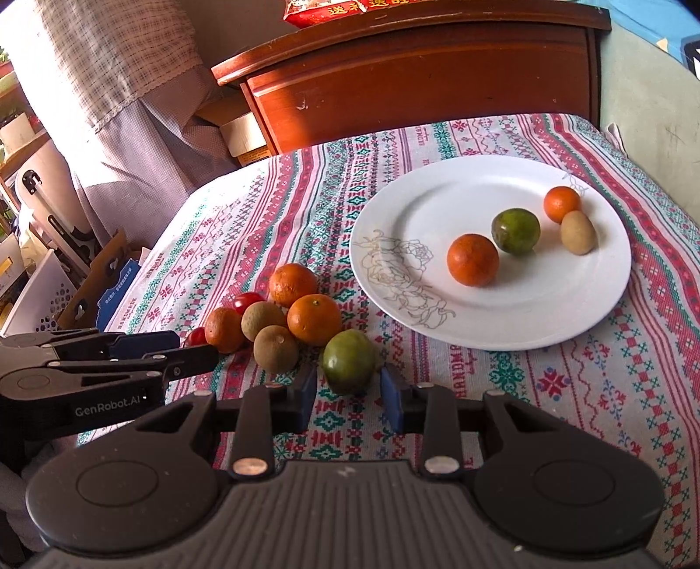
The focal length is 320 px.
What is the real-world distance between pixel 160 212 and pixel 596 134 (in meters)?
0.709

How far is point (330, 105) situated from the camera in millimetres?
348

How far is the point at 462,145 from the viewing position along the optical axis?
30.4cm

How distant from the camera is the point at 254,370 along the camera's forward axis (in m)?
0.195

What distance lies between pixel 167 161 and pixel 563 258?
0.585 metres

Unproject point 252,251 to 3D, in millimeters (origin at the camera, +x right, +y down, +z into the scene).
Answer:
(-85, -39, 286)

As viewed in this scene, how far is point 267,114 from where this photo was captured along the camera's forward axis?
0.367 meters

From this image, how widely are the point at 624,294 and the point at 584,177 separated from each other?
0.139 meters

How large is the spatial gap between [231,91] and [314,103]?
481 millimetres

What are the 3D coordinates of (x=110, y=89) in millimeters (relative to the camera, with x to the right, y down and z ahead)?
(-407, -353, 367)

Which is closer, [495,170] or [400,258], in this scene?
[400,258]

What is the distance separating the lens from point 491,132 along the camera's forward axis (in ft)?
1.005

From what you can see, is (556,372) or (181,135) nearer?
(556,372)

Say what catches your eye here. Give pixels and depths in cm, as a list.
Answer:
- green fruit (348, 365): 15.3 cm
- desk (531, 376): 14.0 cm
- brown fruit (276, 349): 17.5 cm
- plate (582, 315): 13.7 cm

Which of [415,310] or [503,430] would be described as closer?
[503,430]

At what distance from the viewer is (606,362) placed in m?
0.127

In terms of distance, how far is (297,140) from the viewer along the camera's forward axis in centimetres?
39.0

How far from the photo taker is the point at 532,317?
0.151 m
